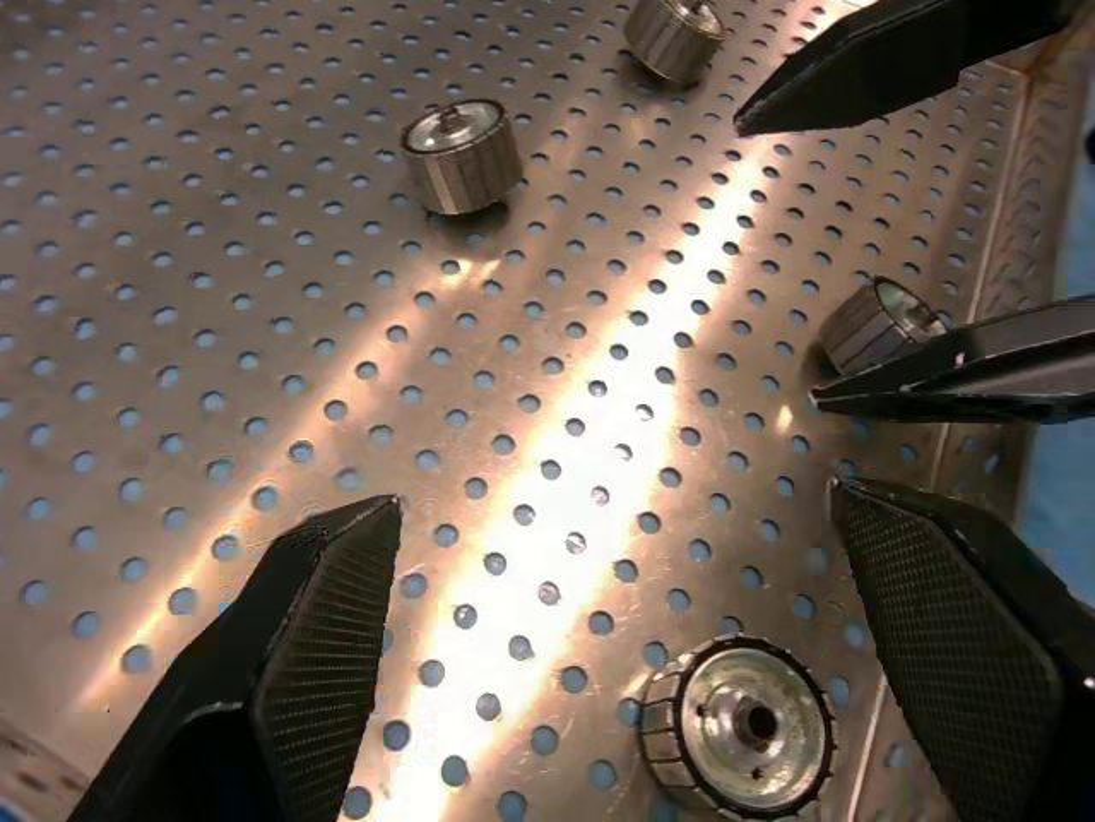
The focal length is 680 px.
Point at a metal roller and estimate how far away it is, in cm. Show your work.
Location: (462, 154)
Edge pixels: (445, 106), (482, 208)
Size in the image = √((482 − 445)² + (208 − 106)²) = 109 px
Real size ≈ 4.2 cm
Distance = focal length × real size ÷ size in the image = 680 × 4.2 ÷ 109 = 26.2 cm
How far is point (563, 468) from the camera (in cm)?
22.7
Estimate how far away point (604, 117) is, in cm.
31.4
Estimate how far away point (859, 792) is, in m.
0.185
